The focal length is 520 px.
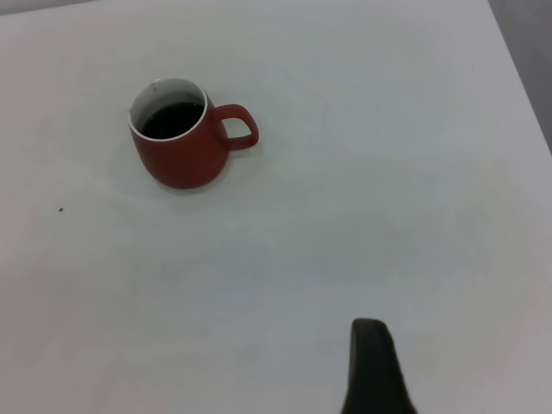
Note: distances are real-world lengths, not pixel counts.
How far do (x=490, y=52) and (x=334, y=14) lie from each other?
0.199 m

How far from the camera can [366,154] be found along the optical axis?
1.886ft

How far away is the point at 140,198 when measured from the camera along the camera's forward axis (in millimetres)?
569

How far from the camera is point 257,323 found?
490 millimetres

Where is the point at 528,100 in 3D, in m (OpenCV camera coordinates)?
(0.288, -0.125, 0.594)

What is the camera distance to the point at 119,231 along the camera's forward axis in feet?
1.807

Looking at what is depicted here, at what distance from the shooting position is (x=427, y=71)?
0.627 m

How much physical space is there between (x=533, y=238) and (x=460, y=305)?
4.05 inches

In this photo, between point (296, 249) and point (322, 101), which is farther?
point (322, 101)

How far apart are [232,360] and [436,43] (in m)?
0.450

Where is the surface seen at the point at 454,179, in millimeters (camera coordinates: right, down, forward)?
(191, -33, 549)

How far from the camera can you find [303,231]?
53.4cm

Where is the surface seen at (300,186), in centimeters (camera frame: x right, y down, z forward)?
(3.1, -2.7, 56.1)

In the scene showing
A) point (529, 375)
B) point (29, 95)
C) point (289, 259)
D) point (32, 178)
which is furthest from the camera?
point (29, 95)

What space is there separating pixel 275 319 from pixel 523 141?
0.328 meters

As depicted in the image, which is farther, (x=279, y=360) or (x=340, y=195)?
(x=340, y=195)

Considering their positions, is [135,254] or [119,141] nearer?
[135,254]

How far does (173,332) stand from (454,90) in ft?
1.346

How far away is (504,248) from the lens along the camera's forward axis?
1.663 ft

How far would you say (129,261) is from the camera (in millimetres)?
533

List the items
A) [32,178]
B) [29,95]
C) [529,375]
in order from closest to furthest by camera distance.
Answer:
[529,375], [32,178], [29,95]

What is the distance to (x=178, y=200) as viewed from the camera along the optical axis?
565 millimetres

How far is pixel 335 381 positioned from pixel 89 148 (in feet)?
1.232
